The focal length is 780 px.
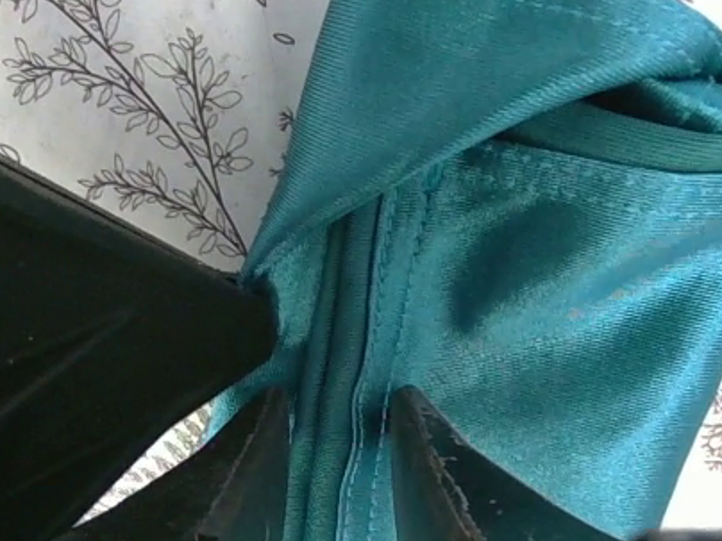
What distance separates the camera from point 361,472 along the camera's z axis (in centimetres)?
14.9

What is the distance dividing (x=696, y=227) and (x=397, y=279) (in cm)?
5.0

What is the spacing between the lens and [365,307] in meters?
0.138

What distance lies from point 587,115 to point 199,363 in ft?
0.242

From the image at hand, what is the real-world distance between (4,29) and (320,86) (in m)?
0.066

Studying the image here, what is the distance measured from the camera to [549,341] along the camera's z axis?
0.139 m

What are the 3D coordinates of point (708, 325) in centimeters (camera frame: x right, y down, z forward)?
(6.0, 1.0, 13.4)

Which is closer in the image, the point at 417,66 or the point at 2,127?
the point at 417,66

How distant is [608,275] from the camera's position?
132mm

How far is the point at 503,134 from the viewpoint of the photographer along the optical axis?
12.7 centimetres

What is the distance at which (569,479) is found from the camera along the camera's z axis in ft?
0.479

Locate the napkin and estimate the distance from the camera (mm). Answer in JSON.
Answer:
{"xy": [578, 229], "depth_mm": 130}

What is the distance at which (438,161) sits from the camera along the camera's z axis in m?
0.120

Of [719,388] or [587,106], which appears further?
[719,388]

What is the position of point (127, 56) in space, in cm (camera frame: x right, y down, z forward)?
(-4.4, -4.0, 14.6)

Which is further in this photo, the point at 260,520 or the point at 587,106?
the point at 587,106

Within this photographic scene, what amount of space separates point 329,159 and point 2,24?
0.238 ft

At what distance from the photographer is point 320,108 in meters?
0.126
